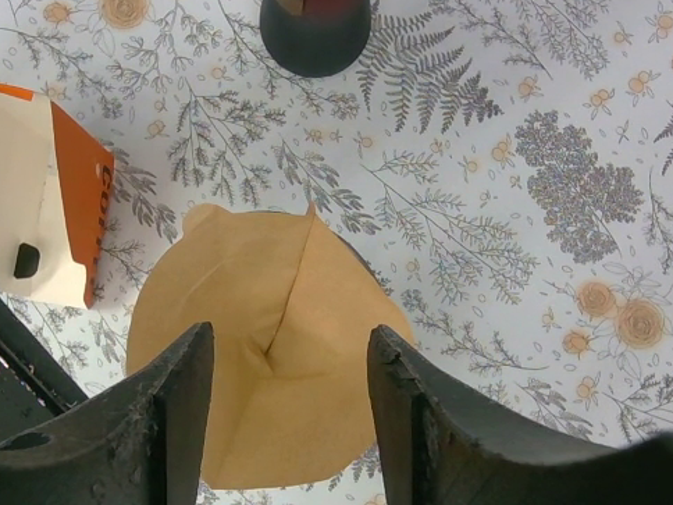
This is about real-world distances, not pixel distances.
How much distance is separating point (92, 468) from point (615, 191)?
1.588 feet

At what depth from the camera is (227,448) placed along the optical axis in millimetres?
214

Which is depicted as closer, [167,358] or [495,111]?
[167,358]

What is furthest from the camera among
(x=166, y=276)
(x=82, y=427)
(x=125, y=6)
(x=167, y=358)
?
(x=125, y=6)

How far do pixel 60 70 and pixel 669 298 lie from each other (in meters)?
0.532

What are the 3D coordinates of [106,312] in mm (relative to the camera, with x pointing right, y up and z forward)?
(-183, -47, 418)

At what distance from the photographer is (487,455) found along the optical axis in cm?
6.3

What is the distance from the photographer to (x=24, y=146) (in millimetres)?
349

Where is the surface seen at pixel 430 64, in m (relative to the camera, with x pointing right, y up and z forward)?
(0.077, 0.155, 0.462)

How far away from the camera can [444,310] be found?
1.450 feet

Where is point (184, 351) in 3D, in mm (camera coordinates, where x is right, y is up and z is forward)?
(-34, -22, 118)

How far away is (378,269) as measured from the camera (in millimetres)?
441

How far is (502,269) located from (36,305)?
0.374m

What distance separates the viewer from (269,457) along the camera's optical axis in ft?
0.687

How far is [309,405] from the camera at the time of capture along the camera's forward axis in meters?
0.237

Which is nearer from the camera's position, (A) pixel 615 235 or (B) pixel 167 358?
(B) pixel 167 358

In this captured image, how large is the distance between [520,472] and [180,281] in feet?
0.598

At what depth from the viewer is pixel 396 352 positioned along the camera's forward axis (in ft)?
0.391

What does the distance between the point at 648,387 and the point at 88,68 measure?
0.524 m

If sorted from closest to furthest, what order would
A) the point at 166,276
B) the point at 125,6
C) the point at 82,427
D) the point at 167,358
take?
the point at 82,427, the point at 167,358, the point at 166,276, the point at 125,6

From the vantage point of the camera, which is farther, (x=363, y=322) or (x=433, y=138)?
(x=433, y=138)

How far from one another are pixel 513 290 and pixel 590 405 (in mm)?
110

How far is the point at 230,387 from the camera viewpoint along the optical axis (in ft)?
0.803
